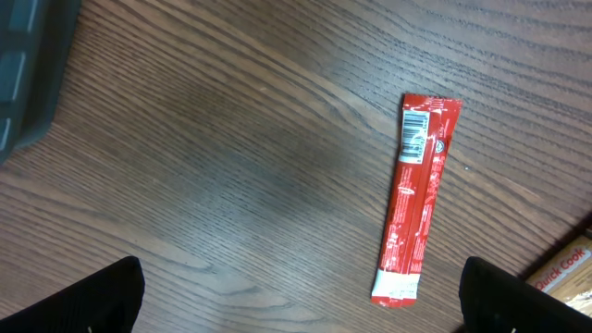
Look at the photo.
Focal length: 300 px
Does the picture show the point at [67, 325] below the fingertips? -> yes
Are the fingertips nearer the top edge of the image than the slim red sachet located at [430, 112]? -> no
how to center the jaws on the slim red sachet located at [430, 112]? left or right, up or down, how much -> right 8.4 cm / up 2.1 cm
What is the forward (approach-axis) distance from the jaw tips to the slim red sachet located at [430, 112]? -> approx. 11.3 cm
